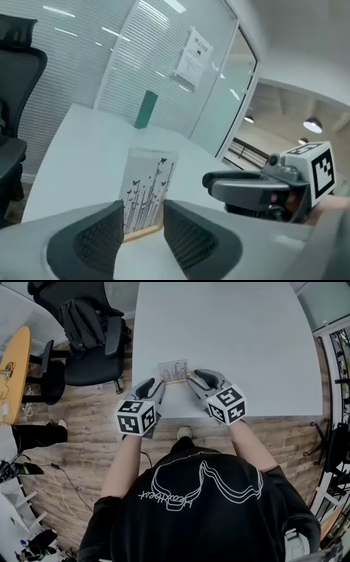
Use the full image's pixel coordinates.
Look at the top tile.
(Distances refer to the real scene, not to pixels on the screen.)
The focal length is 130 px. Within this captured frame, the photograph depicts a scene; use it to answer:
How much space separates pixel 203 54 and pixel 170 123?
783 millimetres

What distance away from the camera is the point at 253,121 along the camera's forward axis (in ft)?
18.08

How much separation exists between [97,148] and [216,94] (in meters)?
1.53

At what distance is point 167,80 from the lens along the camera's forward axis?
1.07 m

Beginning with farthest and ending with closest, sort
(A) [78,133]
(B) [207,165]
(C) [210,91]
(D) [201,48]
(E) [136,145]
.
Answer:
1. (C) [210,91]
2. (D) [201,48]
3. (B) [207,165]
4. (E) [136,145]
5. (A) [78,133]

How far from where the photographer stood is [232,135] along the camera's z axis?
2.21 meters

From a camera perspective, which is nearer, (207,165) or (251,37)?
(207,165)

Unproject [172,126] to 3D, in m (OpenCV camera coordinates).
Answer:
(-0.024, -0.135, 1.312)

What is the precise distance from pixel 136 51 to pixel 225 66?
1142mm

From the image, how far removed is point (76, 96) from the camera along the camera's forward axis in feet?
2.27

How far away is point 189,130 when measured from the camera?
1494 millimetres

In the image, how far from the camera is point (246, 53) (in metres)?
1.72

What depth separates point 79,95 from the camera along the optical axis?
0.70 m

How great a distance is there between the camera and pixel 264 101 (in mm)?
5148

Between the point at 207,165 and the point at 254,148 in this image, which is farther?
the point at 254,148

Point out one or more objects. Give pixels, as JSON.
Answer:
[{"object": "card stand", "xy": [147, 189]}]

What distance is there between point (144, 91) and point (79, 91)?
487 millimetres

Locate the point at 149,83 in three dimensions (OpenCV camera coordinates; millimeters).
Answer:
(-190, -457, 982)
